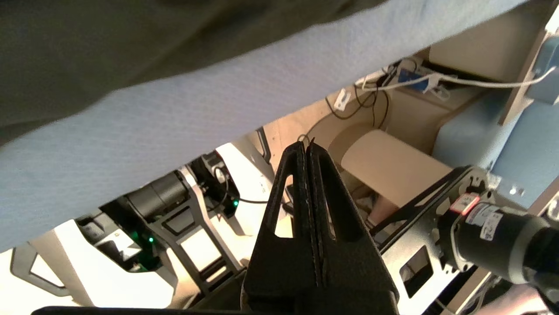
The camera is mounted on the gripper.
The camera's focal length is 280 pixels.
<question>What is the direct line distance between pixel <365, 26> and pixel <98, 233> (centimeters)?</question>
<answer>64.1 centimeters</answer>
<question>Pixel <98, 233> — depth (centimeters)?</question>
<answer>60.4 centimeters</answer>
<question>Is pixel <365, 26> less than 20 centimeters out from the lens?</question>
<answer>No</answer>
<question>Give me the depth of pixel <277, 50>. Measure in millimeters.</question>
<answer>221 millimeters</answer>
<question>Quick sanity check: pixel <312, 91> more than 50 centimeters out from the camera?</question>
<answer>No</answer>
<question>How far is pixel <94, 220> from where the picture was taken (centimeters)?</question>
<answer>59.3 centimeters</answer>
